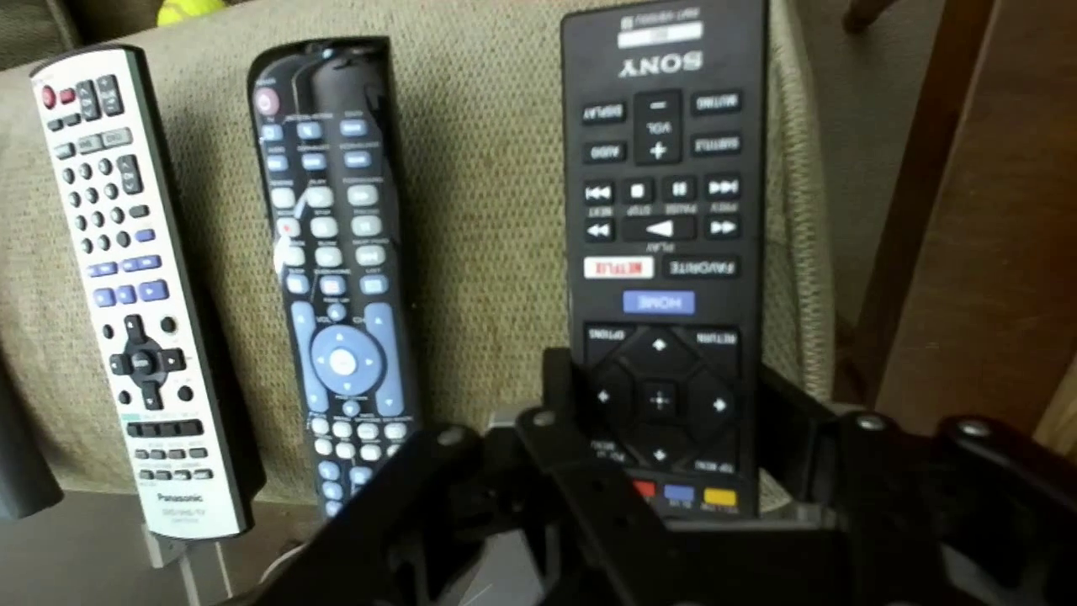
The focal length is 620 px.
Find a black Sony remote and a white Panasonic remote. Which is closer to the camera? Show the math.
Black Sony remote: at (660, 278), depth ≈ 13.7 cm
White Panasonic remote: at (139, 312), depth ≈ 24.2 cm
Comparison: 13.7 < 24.2
Closer: black Sony remote
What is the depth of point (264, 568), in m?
1.294
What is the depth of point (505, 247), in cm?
21.8
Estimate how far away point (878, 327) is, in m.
0.337
